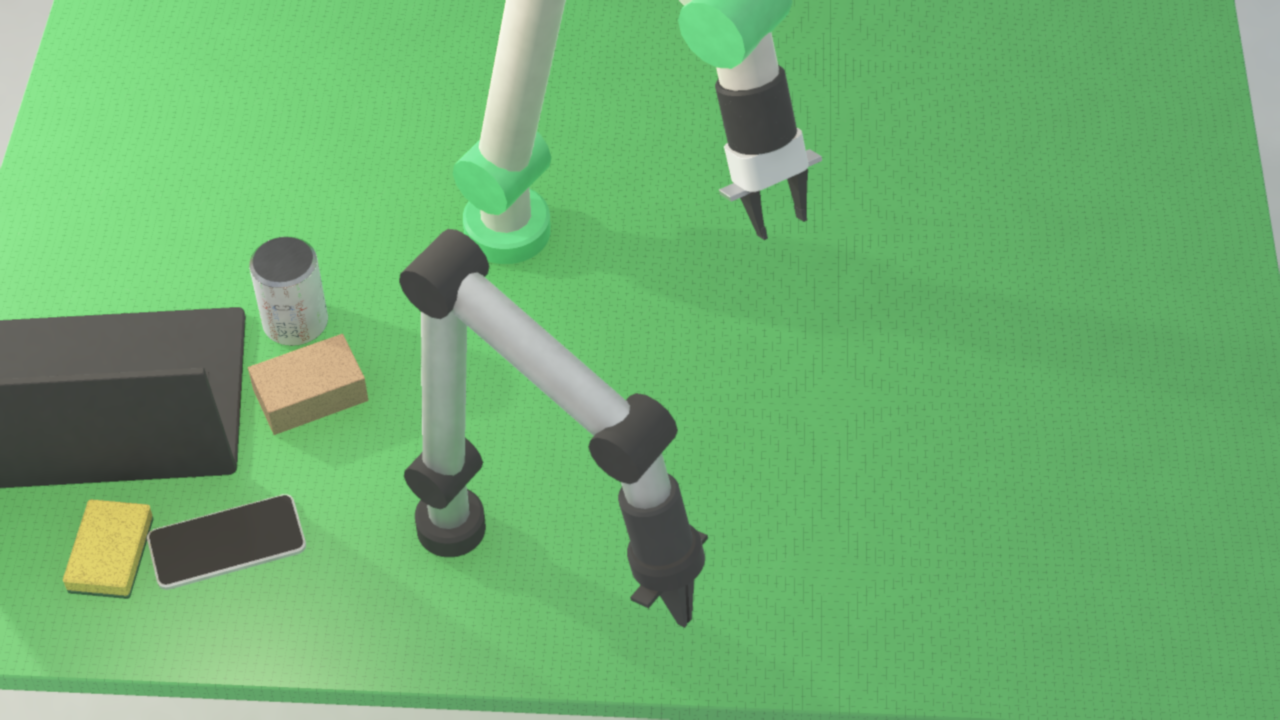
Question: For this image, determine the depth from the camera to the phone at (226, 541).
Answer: 7.6 feet.

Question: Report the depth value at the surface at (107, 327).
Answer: 8.1 feet.

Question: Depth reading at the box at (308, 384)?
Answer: 7.8 feet.

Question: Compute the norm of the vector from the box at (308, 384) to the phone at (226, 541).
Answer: 0.6 feet.

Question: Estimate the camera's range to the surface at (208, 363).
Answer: 8.0 feet.

